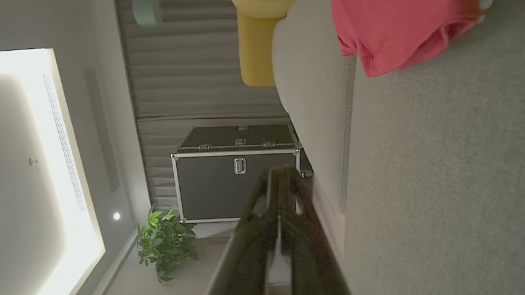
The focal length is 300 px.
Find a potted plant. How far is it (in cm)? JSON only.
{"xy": [165, 237], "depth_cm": 326.0}
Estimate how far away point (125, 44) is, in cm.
342.3
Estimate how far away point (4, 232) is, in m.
2.331
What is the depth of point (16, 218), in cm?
245.8
